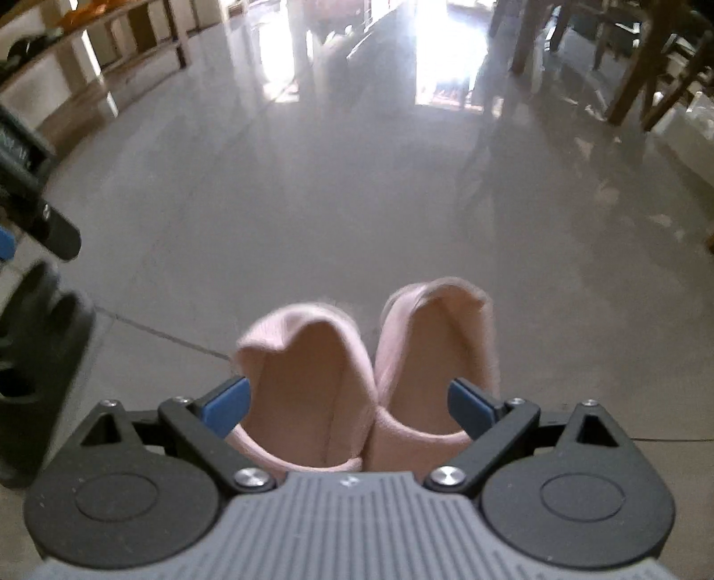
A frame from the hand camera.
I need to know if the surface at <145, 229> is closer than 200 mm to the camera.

No

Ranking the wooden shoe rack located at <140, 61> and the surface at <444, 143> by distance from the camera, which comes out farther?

wooden shoe rack located at <140, 61>

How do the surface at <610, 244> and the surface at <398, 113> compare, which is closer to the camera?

surface at <610, 244>

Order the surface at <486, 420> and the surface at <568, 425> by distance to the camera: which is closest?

surface at <568, 425>

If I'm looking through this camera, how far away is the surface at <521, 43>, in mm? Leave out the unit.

561

